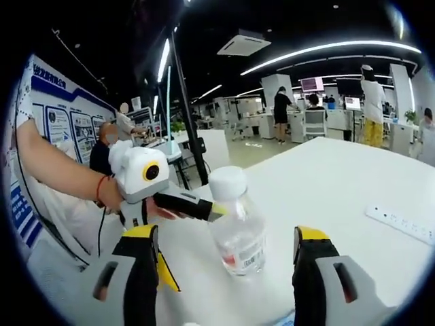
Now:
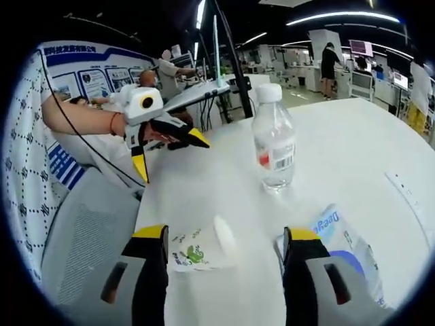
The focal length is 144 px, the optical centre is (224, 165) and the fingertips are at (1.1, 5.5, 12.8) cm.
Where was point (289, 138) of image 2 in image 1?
[256, 238]
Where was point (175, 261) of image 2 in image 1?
out of view
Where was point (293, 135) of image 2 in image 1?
[262, 231]
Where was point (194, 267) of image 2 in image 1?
out of view
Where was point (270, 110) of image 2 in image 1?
[232, 207]
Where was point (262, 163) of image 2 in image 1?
[226, 262]
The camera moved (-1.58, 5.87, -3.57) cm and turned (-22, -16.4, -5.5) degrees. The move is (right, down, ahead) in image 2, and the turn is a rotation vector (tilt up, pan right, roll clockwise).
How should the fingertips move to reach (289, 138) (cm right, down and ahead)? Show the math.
Match in image 1: (256, 238)
Lens distortion: too large to triangulate
Depth by eye ≈ 16.7 cm
Right of the camera ≈ 8.2 cm
Down from the camera ≈ -3.3 cm
Offset = (right, down, depth) - fingertips = (8.2, -3.3, 16.7) - (1.1, 5.5, 12.8) = (7.1, -8.8, 3.9) cm
Between the fingers? no
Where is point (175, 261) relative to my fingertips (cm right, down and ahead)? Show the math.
Match in image 1: out of view, so can't triangulate
Depth by eye ≈ 13.9 cm
Right of the camera ≈ -6.1 cm
Down from the camera ≈ 11.9 cm
Offset = (right, down, depth) - fingertips = (-6.1, 11.9, 13.9) - (1.1, 5.5, 12.8) = (-7.2, 6.4, 1.1) cm
Between the fingers? no
